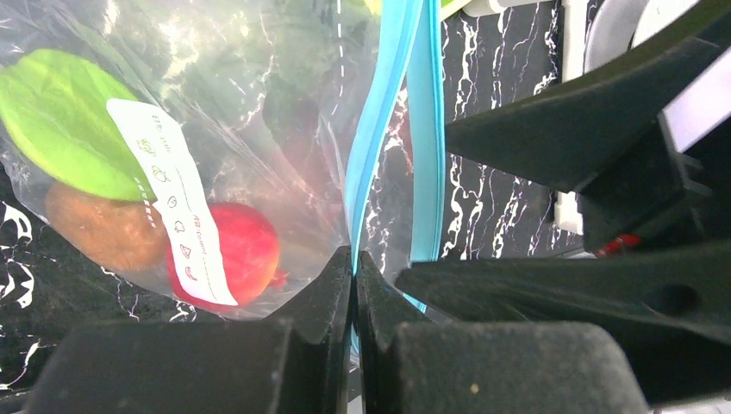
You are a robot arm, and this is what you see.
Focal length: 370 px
the depth at the bag at (259, 103)? Answer in cm. Roughly is fine. Don't use digits.
Thirty-two centimetres

depth of the surface at (275, 337)
Answer in cm. Roughly is fine. Don't use digits.
Three centimetres

How far is the surface at (661, 116) from me, looking through this camera? Answer in cm. Roughly is fine. Don't use digits.
Fifteen centimetres

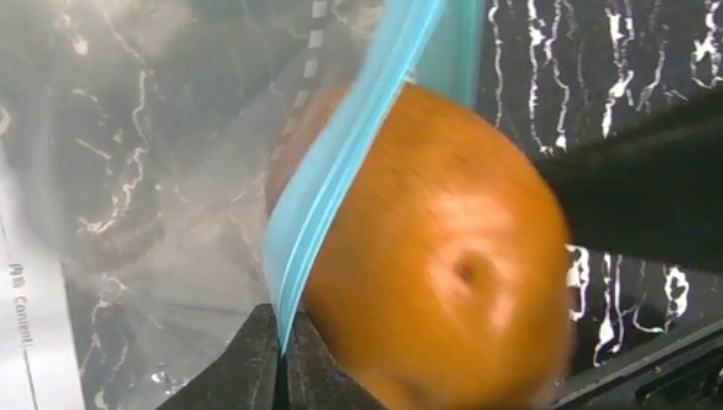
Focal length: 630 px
the depth at the surface at (662, 48)? Answer in cm. Roughly is fine. Don't use digits.
Forty-five centimetres

depth of the surface at (98, 110)
Answer in cm. Roughly is fine. Don't use digits.
Twenty-eight centimetres

How far is the surface at (312, 310) from me, looking through this camera? Answer in cm. Roughly is fine. Don't use digits.
Fourteen centimetres

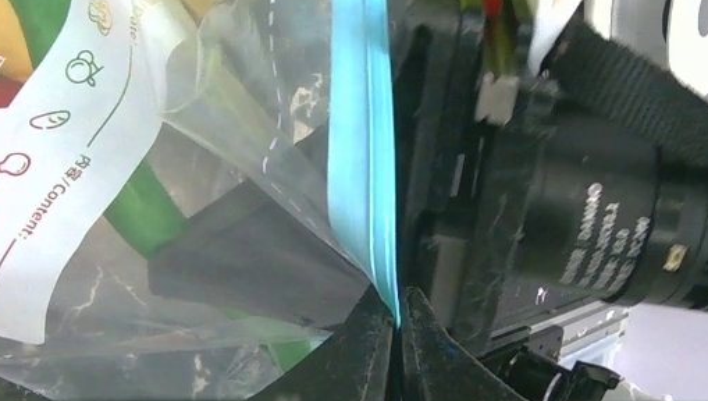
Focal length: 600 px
the depth at the surface at (475, 327)? Answer in cm. Roughly is fine. Don't use digits.
Fifteen centimetres

depth of the surface at (662, 227)
Answer in cm. Roughly is fine. Don't use digits.
Fourteen centimetres

How far is the surface at (650, 313) from me, looking through this camera? Answer in cm. Roughly is fine. Don't use digits.
Eighty-two centimetres

